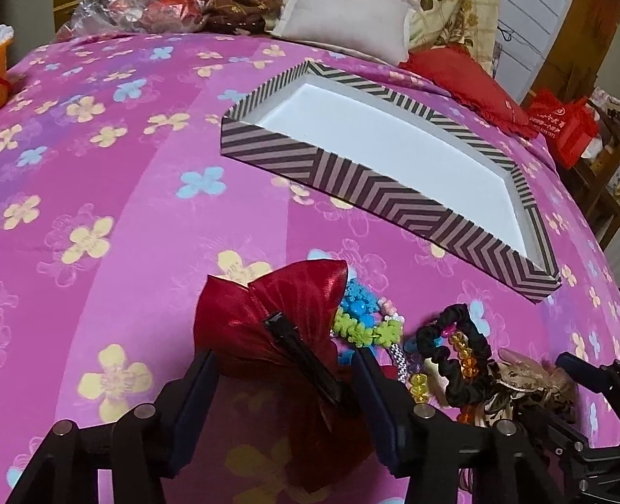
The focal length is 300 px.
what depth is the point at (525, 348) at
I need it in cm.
18.9cm

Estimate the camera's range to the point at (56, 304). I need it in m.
0.121m

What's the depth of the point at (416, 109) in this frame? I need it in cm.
34.4cm

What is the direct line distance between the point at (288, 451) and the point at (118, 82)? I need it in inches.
17.9in

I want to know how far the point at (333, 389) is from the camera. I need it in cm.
9.8cm

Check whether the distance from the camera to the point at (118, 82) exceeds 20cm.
yes

